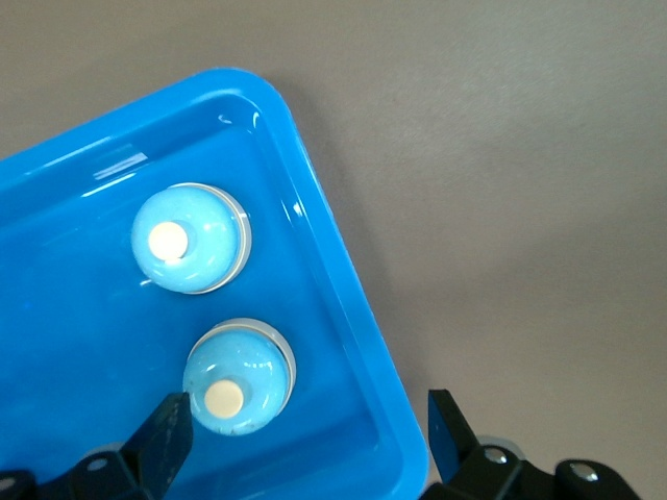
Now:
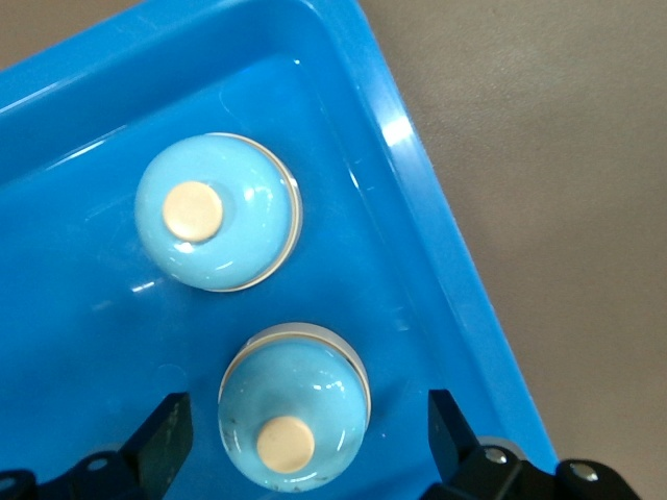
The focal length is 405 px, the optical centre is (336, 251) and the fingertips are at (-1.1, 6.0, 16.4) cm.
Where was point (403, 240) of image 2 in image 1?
[317, 262]
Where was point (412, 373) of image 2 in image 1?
[327, 357]
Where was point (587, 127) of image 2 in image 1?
[459, 186]
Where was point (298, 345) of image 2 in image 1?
[240, 334]
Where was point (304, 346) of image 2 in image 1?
[244, 335]
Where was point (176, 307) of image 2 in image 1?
[162, 302]
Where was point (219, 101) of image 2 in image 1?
[193, 158]
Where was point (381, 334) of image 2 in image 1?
[306, 328]
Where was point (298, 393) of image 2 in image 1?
[236, 366]
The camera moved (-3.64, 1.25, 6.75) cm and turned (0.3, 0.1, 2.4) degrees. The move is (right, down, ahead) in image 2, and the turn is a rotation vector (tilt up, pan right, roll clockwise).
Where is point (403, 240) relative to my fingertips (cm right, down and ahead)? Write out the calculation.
Match in image 1: (317, 262)
Lens distortion: small
Without the rotation = (317, 262) rotated by (-0.3, -0.1, -2.4) degrees = (317, 265)
Shift in x = 317 − 403 = -86 px
Pixels from centre = 317 − 336 = -19 px
Depth = (focal length × move right − pixels from centre × move ahead) / shift = (405 × (-3.64) − (-19) × 6.75) / (-86) = (-1474.2 − (-128.25)) / (-86) = -1345.95 / (-86) = 15.7 cm
Right of the camera = (x − centre x) × depth / focal length = (403 − 336) × 15.7 / 405 = 2.6 cm
Down from the camera = (y − centre y) × depth / focal length = (240 − 251) × 15.7 / 405 = -0.4 cm
Offset = (right, down, depth) − fingertips = (2.6, -0.4, 15.7) − (-1.1, 6.0, 16.4) = (3.7, -6.4, -0.7) cm
Between the fingers? no
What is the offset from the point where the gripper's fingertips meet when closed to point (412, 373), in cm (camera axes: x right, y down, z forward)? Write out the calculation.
Match in image 1: (327, 357)
Lens distortion: small
Without the rotation = (327, 357) rotated by (-0.3, -0.1, -2.4) degrees = (331, 360)
Shift in x = 331 − 412 = -81 px
Pixels from centre = 331 − 336 = -5 px
Depth = (focal length × move right − pixels from centre × move ahead) / shift = (405 × (-3.64) − (-5) × 6.75) / (-81) = (-1474.2 − (-33.75)) / (-81) = -1440.45 / (-81) = 17.8 cm
Right of the camera = (x − centre x) × depth / focal length = (412 − 336) × 17.8 / 405 = 3.3 cm
Down from the camera = (y − centre y) × depth / focal length = (373 − 251) × 17.8 / 405 = 5.4 cm
Offset = (right, down, depth) − fingertips = (3.3, 5.4, 17.8) − (-1.1, 6.0, 16.4) = (4.4, -0.6, 1.4) cm
Between the fingers? maybe
